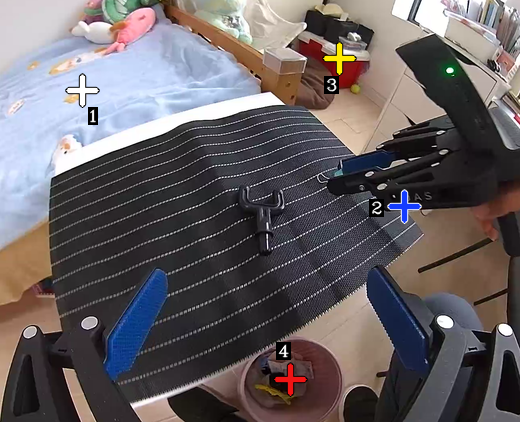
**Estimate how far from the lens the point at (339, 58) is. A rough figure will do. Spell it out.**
one hundred twenty-one centimetres

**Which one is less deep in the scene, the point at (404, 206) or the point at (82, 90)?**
the point at (404, 206)

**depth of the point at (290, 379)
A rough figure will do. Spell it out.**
fifty-two centimetres

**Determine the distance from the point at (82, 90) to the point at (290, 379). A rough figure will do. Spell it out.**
ninety-eight centimetres

